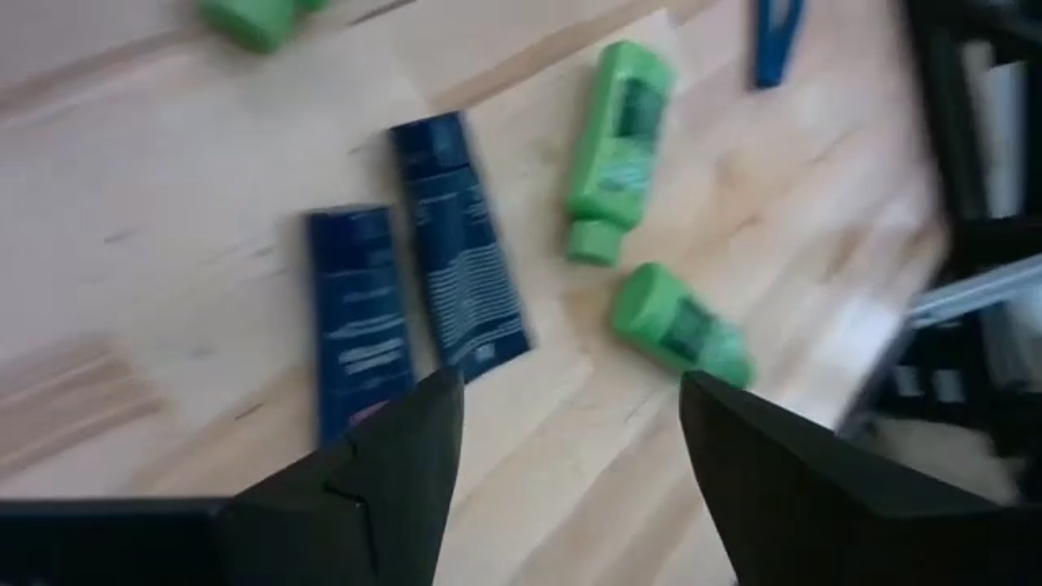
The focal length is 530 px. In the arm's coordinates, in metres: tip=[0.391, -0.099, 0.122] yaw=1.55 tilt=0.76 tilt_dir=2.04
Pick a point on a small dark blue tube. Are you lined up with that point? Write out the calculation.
Small dark blue tube: at (363, 368)
Going straight down, the gripper lands at: (387, 350)
Gap right in the picture ~ -0.008 m
Gap up in the picture ~ -0.006 m
Picture right, in the arm's axes = (cos(yaw), sin(yaw)) = (cos(1.55), sin(1.55)) = (0.021, 1.000)
Picture up, in the arm's axes = (-sin(yaw), cos(yaw)) = (-1.000, 0.021)
Move = gap right * picture right + gap up * picture up = -0.008 * (0.021, 1.000) + (-0.006) * (-1.000, 0.021) = (0.006, -0.008) m
Goal = tip + move = (0.391, -0.099) + (0.006, -0.008) = (0.397, -0.107) m
Distance to move = sqrt(0.006**2 + (-0.008)**2) = 0.010 m
Lined up (within 0.02 m)? 0.010 < 0.02, so yes
